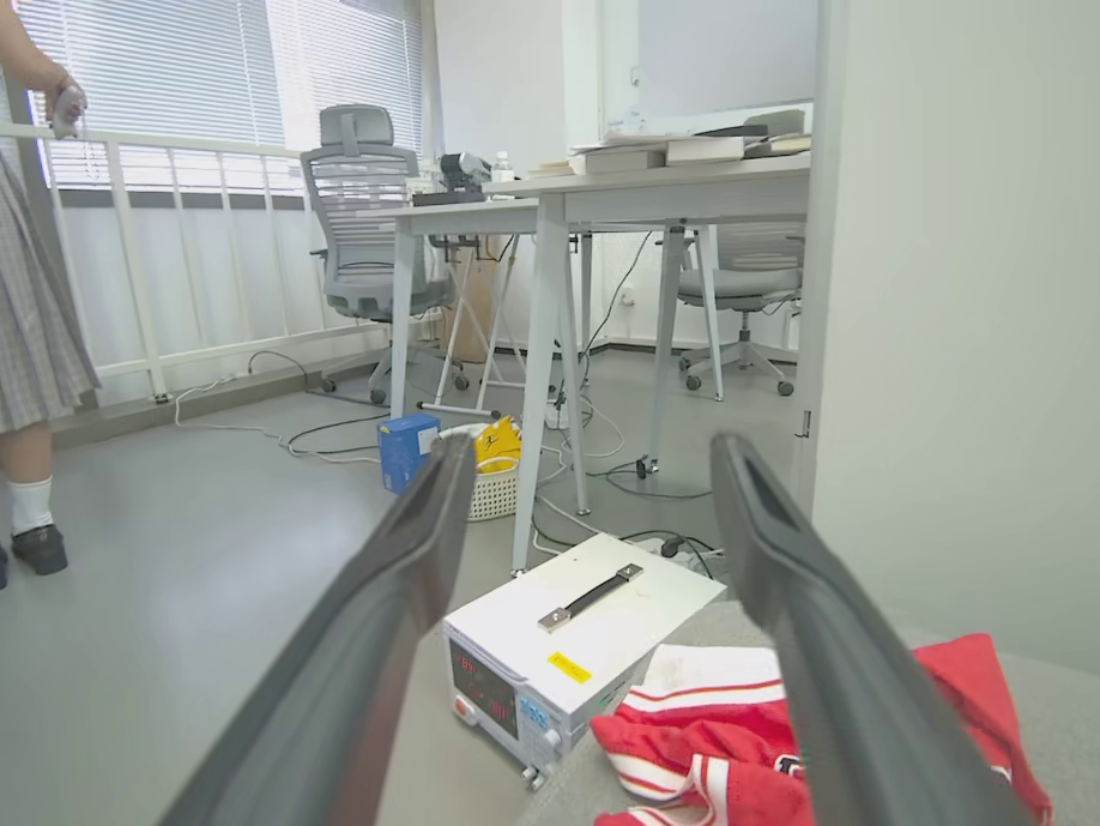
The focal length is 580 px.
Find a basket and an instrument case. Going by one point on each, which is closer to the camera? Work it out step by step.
Basket: at (495, 487), depth: about 144.2 cm
Instrument case: at (582, 622), depth: about 79.5 cm
Depths: 79.5 < 144.2
Closer: instrument case
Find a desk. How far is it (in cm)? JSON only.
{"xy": [642, 185], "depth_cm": 87.4}
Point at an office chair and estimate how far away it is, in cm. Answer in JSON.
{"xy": [358, 203], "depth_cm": 227.6}
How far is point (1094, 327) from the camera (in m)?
0.512
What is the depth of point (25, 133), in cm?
177.5
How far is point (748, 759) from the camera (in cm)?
29.3
